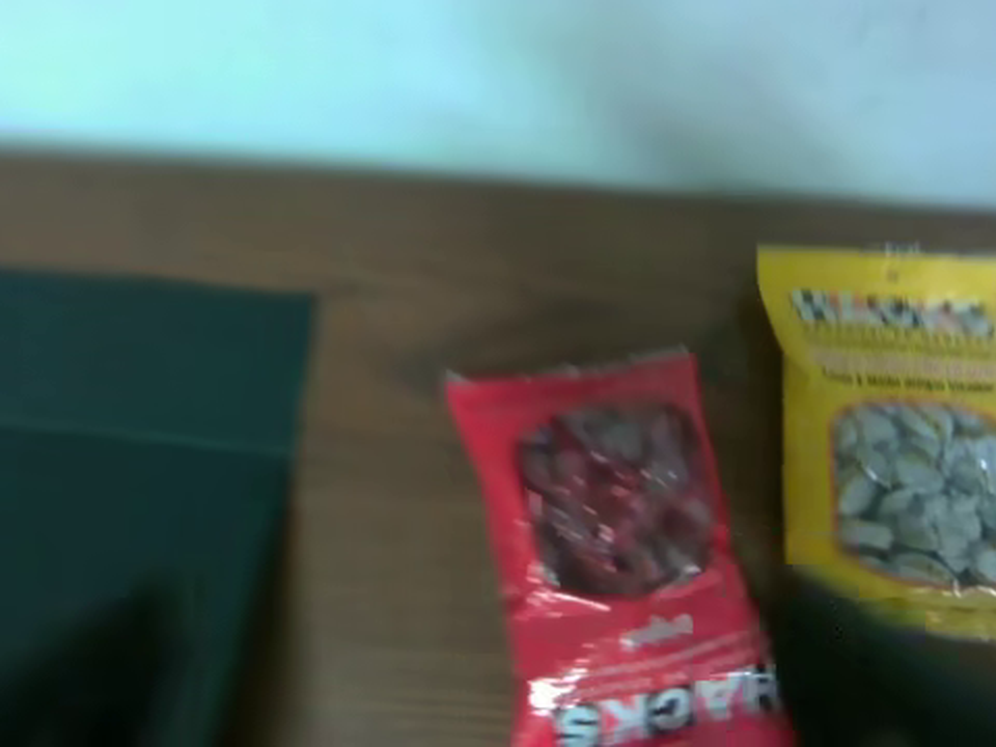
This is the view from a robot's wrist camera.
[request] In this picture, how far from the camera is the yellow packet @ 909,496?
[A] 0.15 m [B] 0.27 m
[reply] [B]
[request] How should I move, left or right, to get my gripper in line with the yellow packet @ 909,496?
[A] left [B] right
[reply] [B]
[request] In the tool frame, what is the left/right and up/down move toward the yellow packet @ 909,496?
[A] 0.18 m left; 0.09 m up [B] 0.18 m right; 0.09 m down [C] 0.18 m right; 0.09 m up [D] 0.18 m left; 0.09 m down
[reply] [B]
